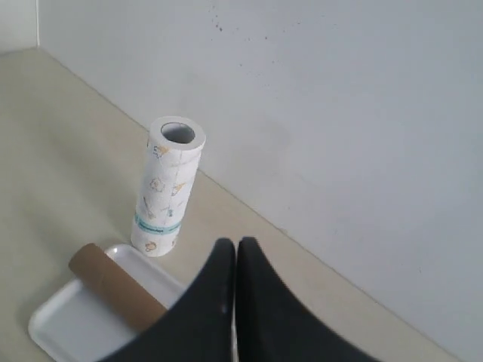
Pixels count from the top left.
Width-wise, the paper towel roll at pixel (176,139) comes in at 0.075 m.
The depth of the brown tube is 0.563 m.
